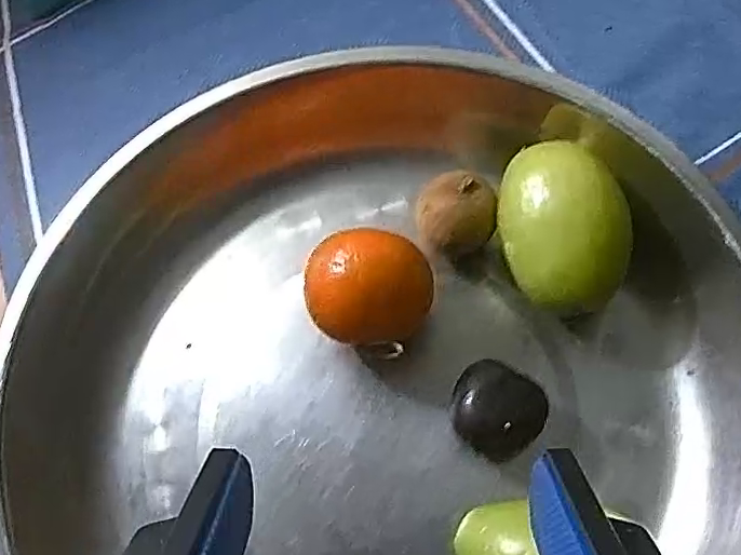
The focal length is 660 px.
Sweeping the dark plum farther from the tangerine located at column 368, row 285: fingers go on which side of the dark plum, left or right, in the camera view?
Answer: left
A mislabeled point sits on the dark plum although it was supposed to mark the tangerine located at column 368, row 285. Is the mistake an offset to the right or left?
Answer: right
If this photo were turned upside down, which would then appear higher in it: the dark plum or the tangerine located at column 368, row 285?
Answer: the dark plum
